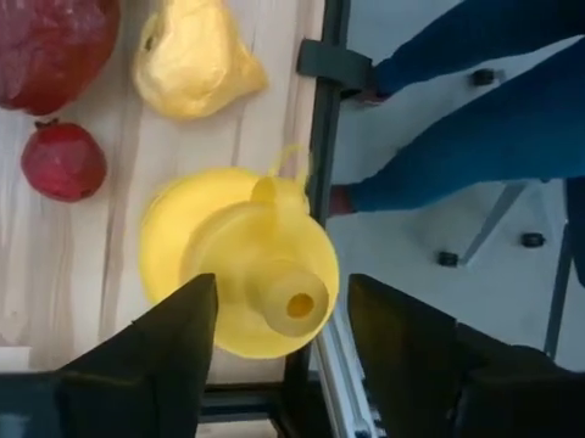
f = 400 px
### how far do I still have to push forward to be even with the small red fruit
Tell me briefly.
124 millimetres more.

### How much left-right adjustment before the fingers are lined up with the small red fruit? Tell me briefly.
Around 116 millimetres to the left.

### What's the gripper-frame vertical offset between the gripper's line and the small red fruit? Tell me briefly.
12 millimetres up in the wrist view.

